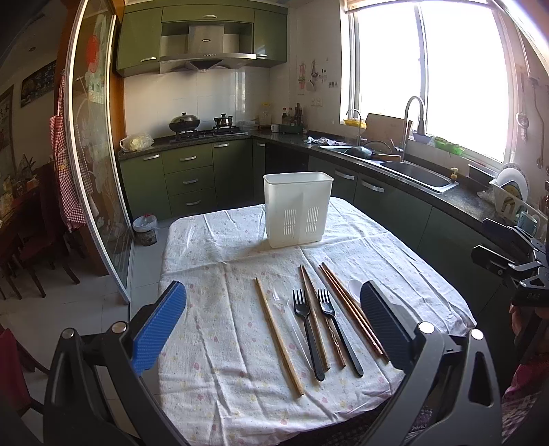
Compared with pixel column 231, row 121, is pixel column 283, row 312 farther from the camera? No
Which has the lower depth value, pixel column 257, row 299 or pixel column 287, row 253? I'd say pixel column 257, row 299.
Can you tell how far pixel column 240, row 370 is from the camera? 23.7 centimeters, roughly.
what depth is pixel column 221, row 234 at 53.3 centimeters from the camera.
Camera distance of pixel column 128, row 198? Around 159.6 centimeters.
